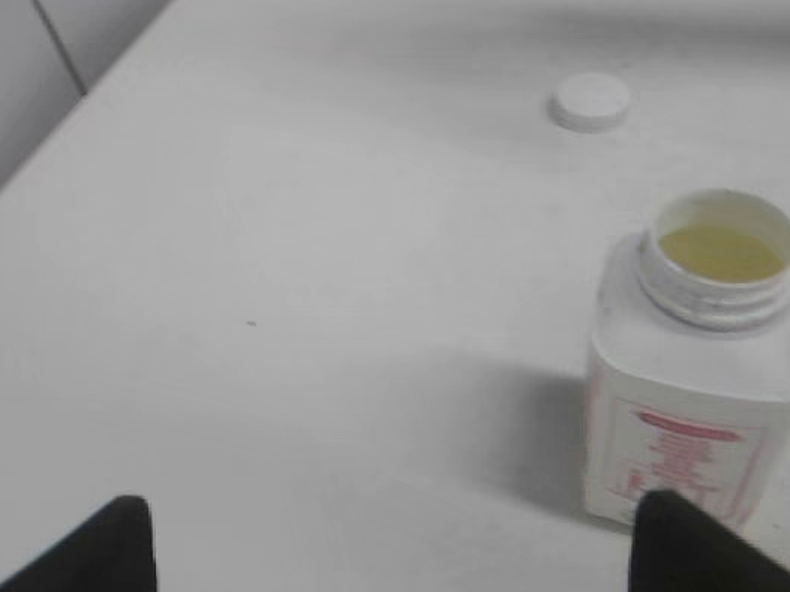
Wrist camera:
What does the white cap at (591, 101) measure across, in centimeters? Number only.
4.2
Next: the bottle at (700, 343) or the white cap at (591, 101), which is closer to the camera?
bottle
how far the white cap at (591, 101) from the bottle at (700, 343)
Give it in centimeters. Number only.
26.3
